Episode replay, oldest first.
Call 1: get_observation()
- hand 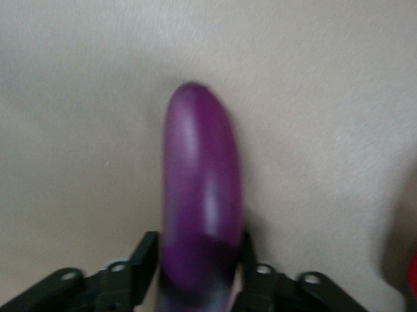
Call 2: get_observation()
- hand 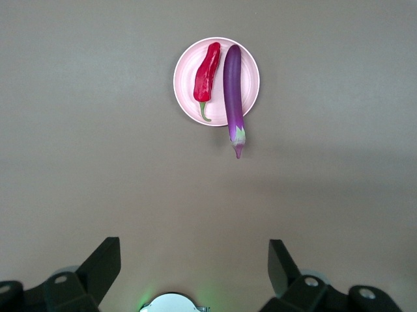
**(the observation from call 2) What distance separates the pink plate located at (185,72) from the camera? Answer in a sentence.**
Measured from the camera, the pink plate located at (185,72) is 0.585 meters away.

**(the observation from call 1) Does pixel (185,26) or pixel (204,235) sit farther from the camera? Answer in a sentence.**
Seen from the camera, of pixel (185,26) and pixel (204,235) the further one is pixel (185,26).

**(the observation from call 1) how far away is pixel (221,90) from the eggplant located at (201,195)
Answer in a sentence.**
Between the eggplant located at (201,195) and pixel (221,90), the distance is 0.059 meters.

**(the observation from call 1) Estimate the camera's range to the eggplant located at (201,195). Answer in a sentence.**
The eggplant located at (201,195) appears at a camera distance of 0.118 meters.

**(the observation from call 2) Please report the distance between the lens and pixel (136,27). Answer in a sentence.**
The distance between the camera and pixel (136,27) comes out to 0.575 meters.

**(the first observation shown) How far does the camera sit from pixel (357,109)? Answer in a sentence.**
Pixel (357,109) lies at roughly 0.131 meters from the camera.

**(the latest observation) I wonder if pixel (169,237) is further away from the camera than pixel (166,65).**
Yes.

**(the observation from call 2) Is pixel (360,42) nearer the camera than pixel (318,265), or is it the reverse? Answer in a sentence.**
From the camera's viewpoint, the closer of pixel (360,42) and pixel (318,265) is pixel (360,42).

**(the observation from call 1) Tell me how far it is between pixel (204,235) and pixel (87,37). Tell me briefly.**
Straight-line distance, pixel (204,235) to pixel (87,37): 0.128 meters.

